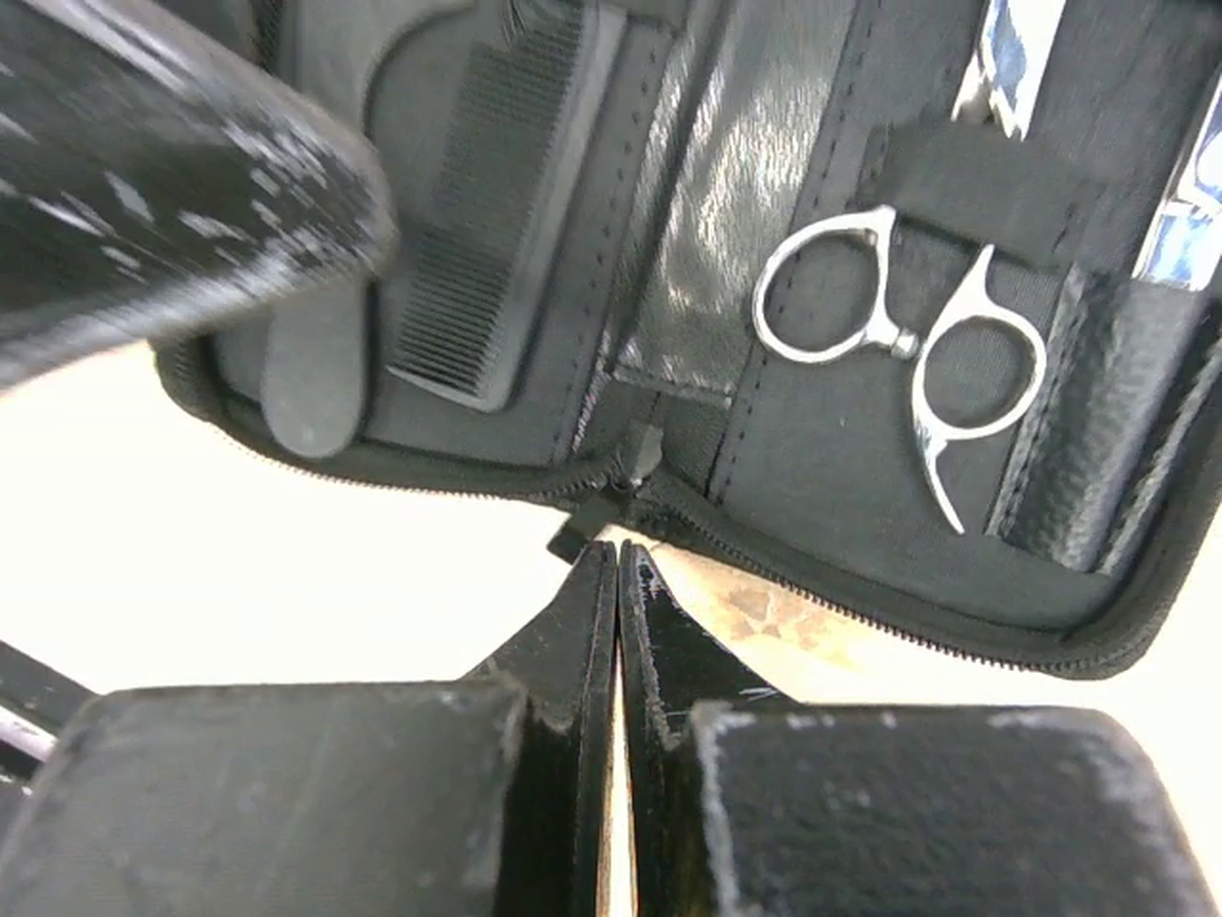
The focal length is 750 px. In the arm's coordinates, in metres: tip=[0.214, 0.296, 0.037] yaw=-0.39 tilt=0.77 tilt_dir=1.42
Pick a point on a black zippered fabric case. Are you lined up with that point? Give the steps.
Black zippered fabric case: at (596, 224)
Spot straight below the gripper: (638, 540)
Gap right in the picture ~ -0.007 m
Gap up in the picture ~ 0.066 m
Picture right, in the arm's axes = (cos(yaw), sin(yaw)) = (cos(-0.39), sin(-0.39)) = (0.925, -0.380)
Picture up, in the arm's axes = (-sin(yaw), cos(yaw)) = (0.380, 0.925)
Move = gap right * picture right + gap up * picture up = -0.007 * (0.925, -0.380) + 0.066 * (0.380, 0.925) = (0.019, 0.064) m
Target = tip + move = (0.214, 0.296) + (0.019, 0.064) = (0.233, 0.360) m
Length of the move = sqrt(0.019**2 + 0.064**2) = 0.067 m
Lined up (within 0.02 m)? 0.067 >= 0.02, so no
